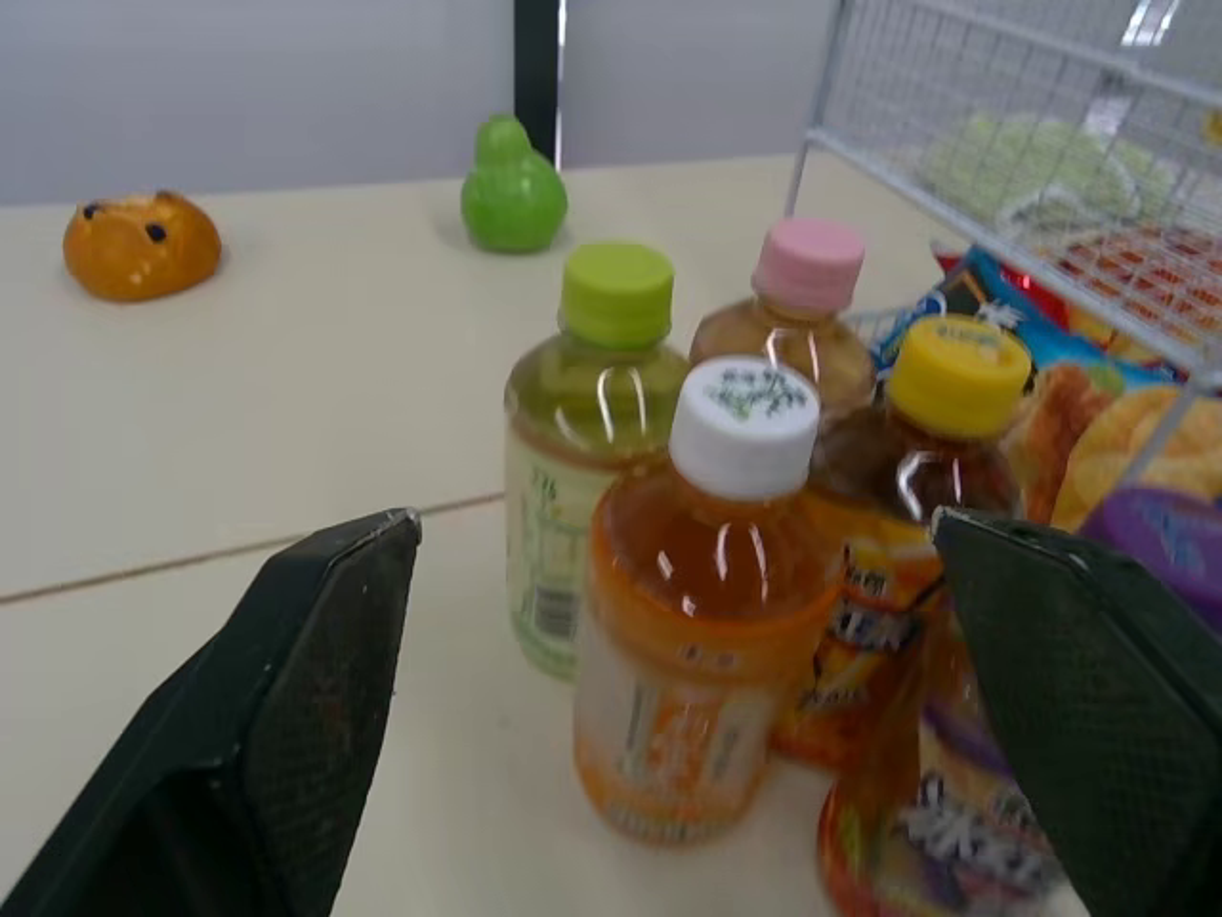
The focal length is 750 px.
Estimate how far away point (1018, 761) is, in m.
0.081
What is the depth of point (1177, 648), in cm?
6.4
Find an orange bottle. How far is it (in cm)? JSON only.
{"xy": [707, 606], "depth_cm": 16.1}
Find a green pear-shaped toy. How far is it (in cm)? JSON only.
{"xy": [516, 201], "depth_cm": 50.2}
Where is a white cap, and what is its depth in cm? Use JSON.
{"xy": [745, 428], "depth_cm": 14.7}
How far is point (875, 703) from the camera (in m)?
0.220
